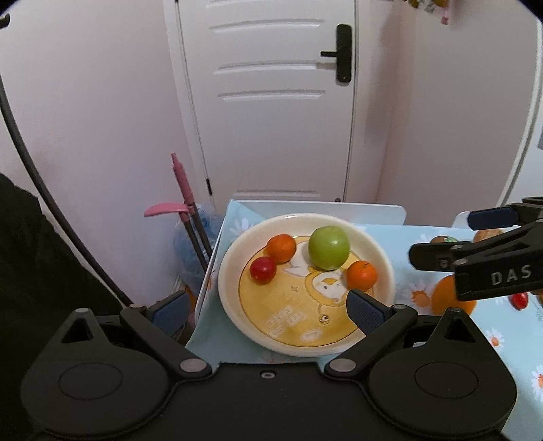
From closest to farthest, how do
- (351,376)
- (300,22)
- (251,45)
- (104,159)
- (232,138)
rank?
(351,376) < (104,159) < (300,22) < (251,45) < (232,138)

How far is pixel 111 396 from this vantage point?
42 millimetres

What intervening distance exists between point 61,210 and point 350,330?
66.5 cm

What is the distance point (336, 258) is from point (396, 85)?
1.03 metres

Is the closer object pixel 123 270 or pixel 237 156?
pixel 123 270

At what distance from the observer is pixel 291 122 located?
3.616ft

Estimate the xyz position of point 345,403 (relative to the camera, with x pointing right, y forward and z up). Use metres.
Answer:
(0.018, 0.047, -0.039)

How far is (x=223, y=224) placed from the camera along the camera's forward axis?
12.76 inches

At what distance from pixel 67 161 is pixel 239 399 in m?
0.70

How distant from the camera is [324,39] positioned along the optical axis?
807 millimetres

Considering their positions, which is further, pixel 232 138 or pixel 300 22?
pixel 232 138

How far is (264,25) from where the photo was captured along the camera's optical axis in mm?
789

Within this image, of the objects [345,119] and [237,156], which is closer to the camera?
[345,119]

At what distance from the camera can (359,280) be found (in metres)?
0.27

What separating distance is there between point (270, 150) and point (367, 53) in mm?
674

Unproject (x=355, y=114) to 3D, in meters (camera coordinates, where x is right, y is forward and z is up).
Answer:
(0.402, 1.027, 0.556)

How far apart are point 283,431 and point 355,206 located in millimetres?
348

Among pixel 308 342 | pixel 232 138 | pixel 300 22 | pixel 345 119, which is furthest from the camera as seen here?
pixel 232 138

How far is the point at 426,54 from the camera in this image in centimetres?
55.7

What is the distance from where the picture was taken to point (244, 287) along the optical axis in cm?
29.7

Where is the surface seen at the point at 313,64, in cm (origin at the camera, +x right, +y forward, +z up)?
(19.6, 89.5, 73.2)

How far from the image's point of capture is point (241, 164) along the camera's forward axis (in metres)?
1.29

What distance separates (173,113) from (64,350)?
1.19 metres
